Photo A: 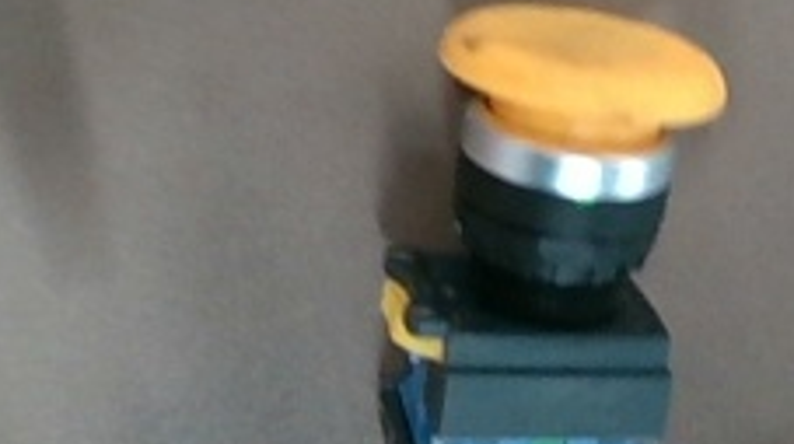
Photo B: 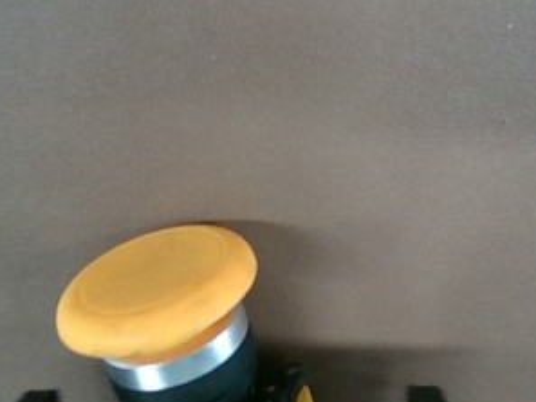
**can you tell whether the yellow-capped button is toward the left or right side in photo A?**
right

